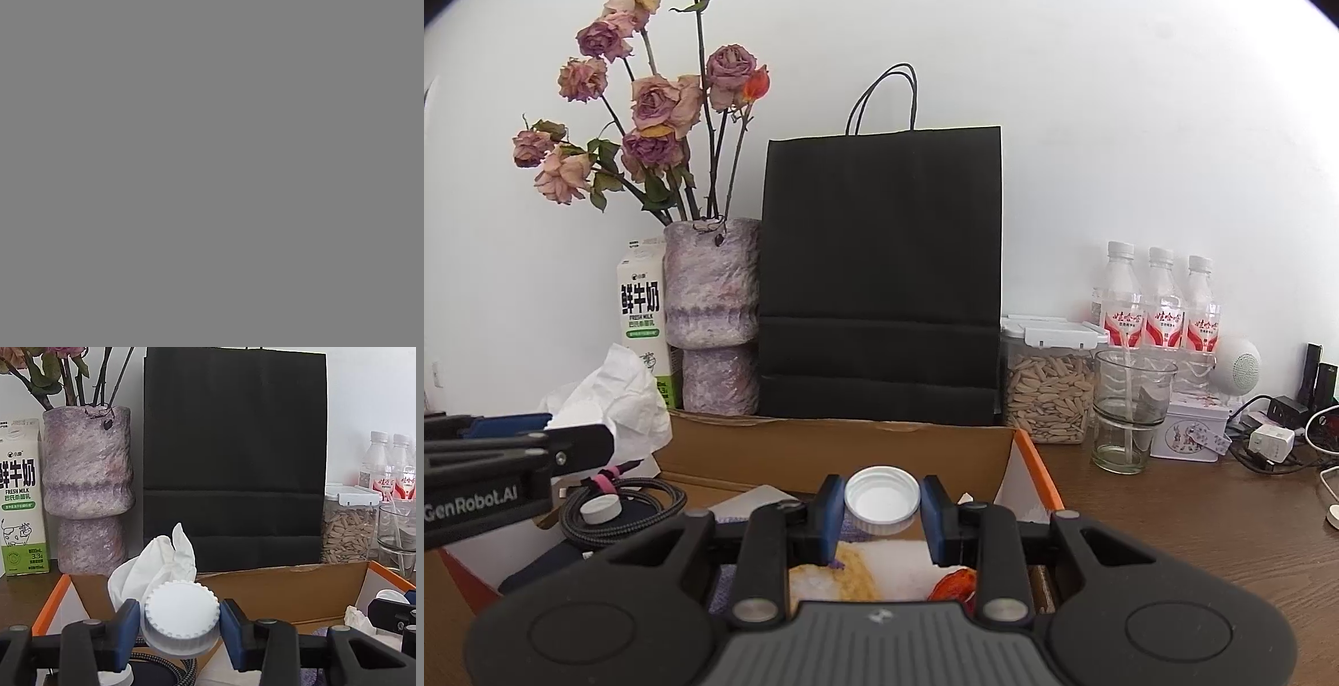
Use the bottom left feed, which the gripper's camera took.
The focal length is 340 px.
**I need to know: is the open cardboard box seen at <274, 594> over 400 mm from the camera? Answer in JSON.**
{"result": false}

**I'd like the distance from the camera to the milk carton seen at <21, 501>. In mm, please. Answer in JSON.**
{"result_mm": 432}

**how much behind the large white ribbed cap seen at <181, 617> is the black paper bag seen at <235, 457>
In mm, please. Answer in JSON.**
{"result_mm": 302}

